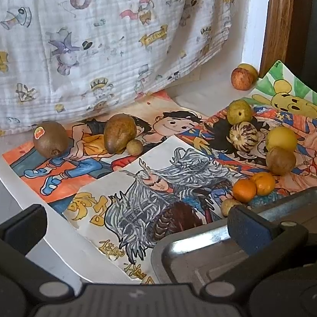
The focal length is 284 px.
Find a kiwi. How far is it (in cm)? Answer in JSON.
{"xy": [51, 137], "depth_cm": 41.6}
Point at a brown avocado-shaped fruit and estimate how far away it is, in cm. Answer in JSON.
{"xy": [120, 133], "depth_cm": 44.6}
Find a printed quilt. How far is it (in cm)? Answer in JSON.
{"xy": [20, 0], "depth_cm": 33.4}
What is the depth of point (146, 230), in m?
0.310
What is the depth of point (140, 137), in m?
0.510
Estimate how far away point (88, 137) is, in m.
0.495
